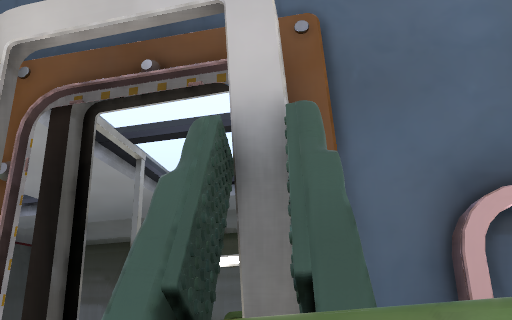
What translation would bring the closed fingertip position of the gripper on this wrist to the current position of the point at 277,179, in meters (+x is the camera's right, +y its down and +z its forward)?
(0.006, 0.024, -0.014)

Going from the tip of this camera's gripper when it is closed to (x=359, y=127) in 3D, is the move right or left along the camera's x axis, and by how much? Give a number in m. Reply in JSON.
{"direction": "right", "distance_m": 0.055}

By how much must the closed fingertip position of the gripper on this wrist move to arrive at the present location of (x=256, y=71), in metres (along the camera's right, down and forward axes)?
(-0.001, -0.018, 0.003)

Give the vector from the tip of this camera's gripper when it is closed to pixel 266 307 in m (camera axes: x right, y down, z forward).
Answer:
(0.002, 0.063, -0.028)

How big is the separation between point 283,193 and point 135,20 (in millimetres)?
119

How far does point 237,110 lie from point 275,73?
21mm

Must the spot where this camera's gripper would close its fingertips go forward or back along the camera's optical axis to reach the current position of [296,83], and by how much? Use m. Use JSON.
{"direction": "forward", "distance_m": 0.068}

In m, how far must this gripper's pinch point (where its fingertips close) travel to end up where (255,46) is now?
0.030

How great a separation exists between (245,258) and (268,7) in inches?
4.07

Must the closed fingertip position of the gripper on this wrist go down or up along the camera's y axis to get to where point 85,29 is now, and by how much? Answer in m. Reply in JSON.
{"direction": "up", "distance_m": 0.045}

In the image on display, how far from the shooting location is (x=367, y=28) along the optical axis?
0.227 meters

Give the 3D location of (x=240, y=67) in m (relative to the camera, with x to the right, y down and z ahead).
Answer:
(-0.006, -0.037, 0.151)

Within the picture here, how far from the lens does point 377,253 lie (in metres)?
0.182

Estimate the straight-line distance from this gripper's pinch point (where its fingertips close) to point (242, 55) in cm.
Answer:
2.7

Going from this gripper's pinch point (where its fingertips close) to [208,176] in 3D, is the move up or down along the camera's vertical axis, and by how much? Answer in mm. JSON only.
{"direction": "down", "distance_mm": 22}

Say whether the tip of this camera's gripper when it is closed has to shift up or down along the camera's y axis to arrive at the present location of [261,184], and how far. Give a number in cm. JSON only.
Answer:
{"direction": "down", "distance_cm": 2.6}

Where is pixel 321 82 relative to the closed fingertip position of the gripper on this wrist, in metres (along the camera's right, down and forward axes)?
(0.035, -0.026, 0.066)

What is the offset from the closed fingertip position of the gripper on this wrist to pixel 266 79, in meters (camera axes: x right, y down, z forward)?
(0.003, -0.014, 0.001)

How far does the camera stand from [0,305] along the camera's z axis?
0.191 m

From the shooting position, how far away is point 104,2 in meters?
0.178
